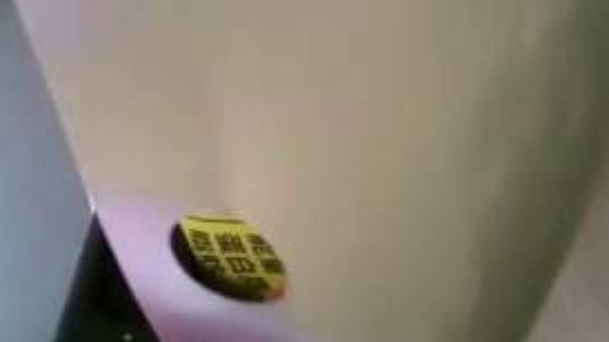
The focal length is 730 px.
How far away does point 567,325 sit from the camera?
1.618 ft

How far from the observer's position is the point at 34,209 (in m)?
1.40

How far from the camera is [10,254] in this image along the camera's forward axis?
4.432 ft

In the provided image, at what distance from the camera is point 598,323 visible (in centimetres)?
49.2

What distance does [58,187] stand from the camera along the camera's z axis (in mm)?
1416

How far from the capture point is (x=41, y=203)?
1.40 meters

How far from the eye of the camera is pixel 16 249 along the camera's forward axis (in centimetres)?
135.6
